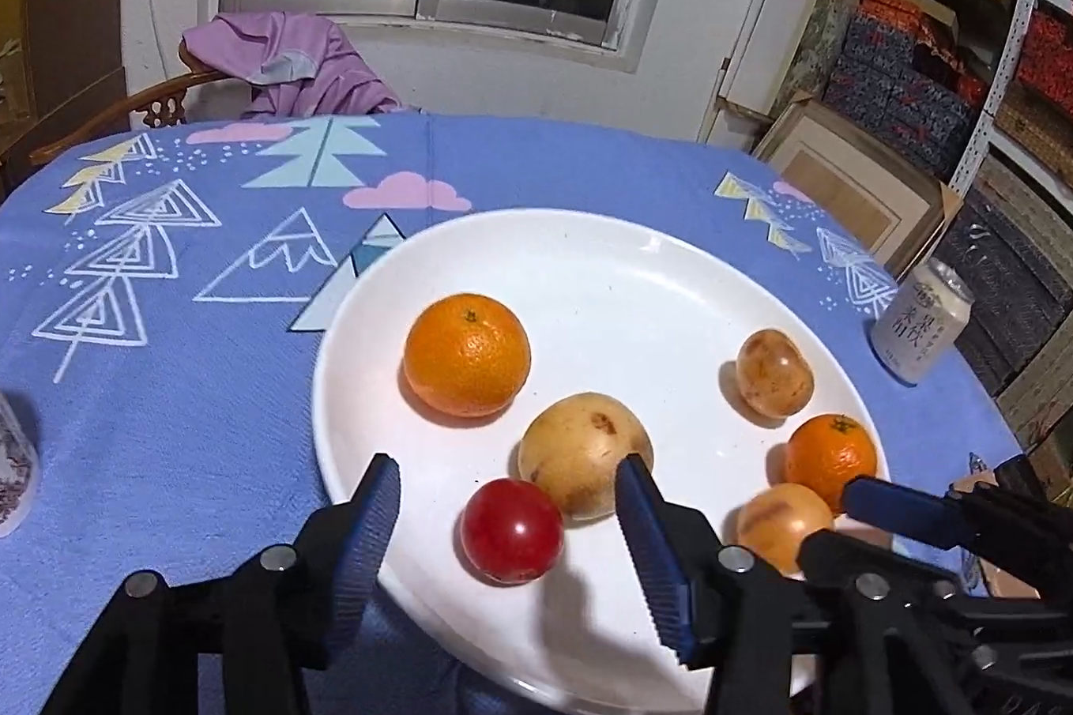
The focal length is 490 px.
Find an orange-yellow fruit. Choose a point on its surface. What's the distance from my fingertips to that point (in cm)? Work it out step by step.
Where the fingertips would meet: at (505, 472), depth ≈ 13.1 cm
Orange-yellow fruit: at (467, 350), depth ≈ 16.5 cm
Ahead = object depth - fingertip depth = 16.5 - 13.1 = 3.4 cm
Right of the fingertips ≈ -1.3 cm
Down from the fingertips ≈ -3.3 cm
Straight-line distance = √(ahead² + right² + down²) = √(3.4² + (-1.3)² + (-3.3)²) = 4.9 cm
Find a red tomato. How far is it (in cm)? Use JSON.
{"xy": [511, 524], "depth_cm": 13.1}
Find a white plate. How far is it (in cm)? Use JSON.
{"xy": [625, 311], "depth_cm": 25.7}
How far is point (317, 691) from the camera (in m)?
0.111
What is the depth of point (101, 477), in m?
0.137
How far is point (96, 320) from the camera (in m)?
0.188
